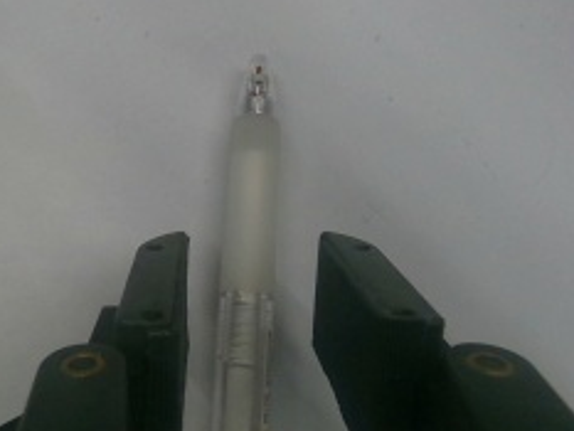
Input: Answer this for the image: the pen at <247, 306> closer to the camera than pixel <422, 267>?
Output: yes
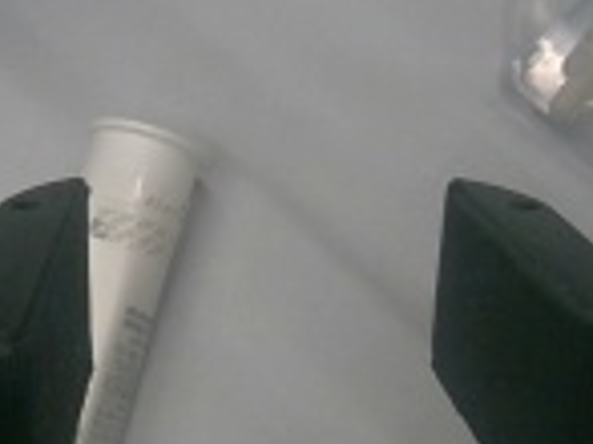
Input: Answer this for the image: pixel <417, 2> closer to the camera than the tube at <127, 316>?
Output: no
